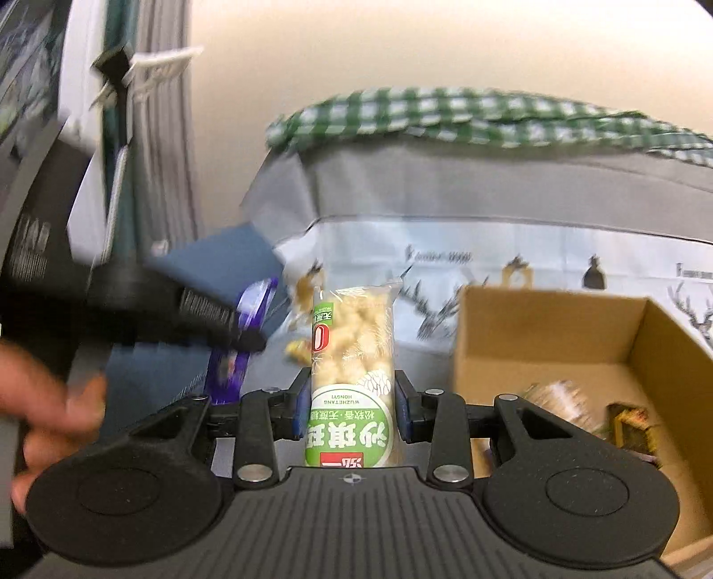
For this image, determine the depth of the point at (448, 33). [centimeters]
Answer: ~60cm
Camera-to-point at (178, 443) range, in centimeters?
Answer: ~6cm
From the camera's point of view, is the point at (535, 126) more than 21cm away?
Answer: yes
At what distance from the camera does the point at (258, 111) appear, in centimeters?
Answer: ~81cm
